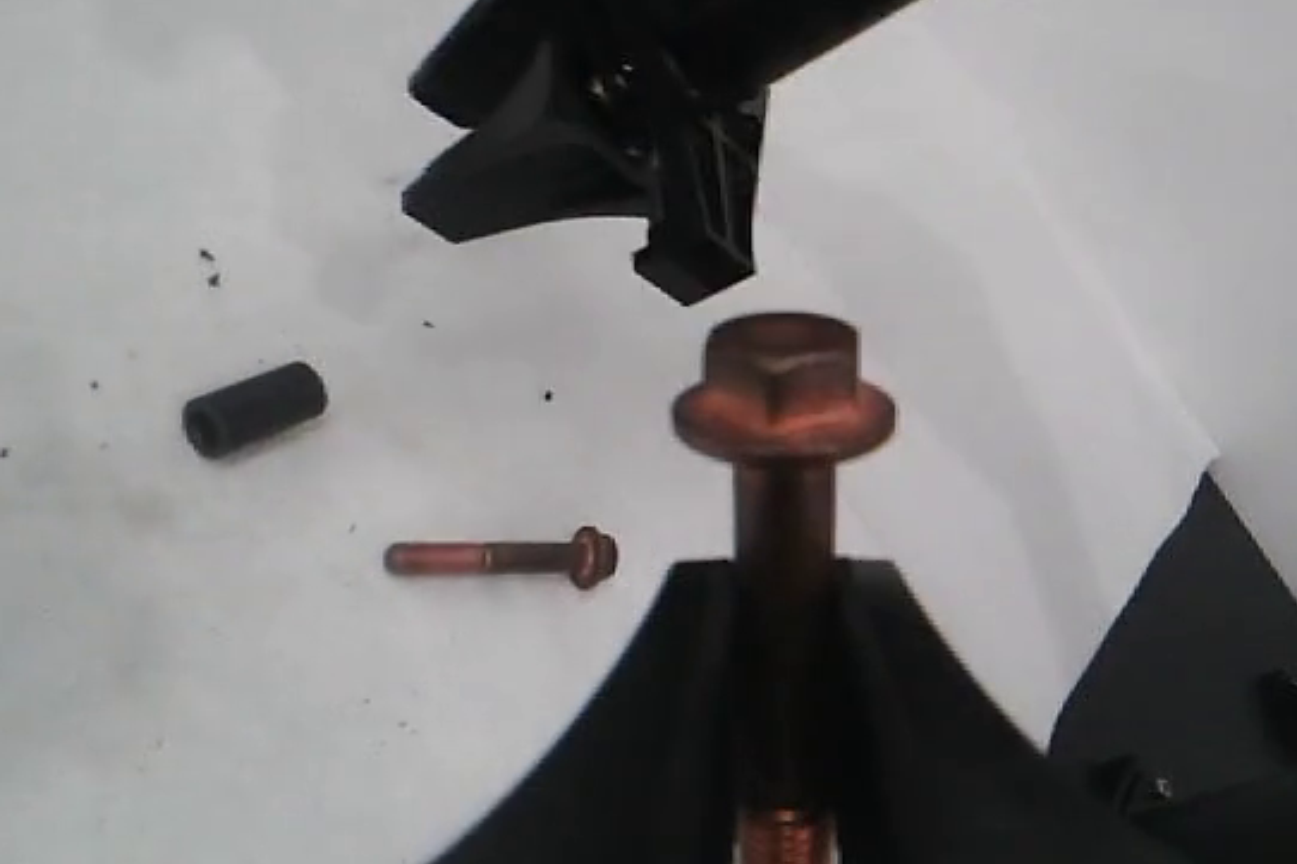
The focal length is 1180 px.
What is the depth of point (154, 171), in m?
0.36
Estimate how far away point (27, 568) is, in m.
0.28
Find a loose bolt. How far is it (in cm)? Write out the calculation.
Position in the image: (503, 556)
Endpoints: (384, 558), (618, 558)
Size in the image = 618 - 384 = 234 px
True size ≈ 7.4 cm
Depth = focal length × true size / size in the image = 1180 × 7.4 / 234 = 37.3 cm
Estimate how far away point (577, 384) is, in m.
0.43
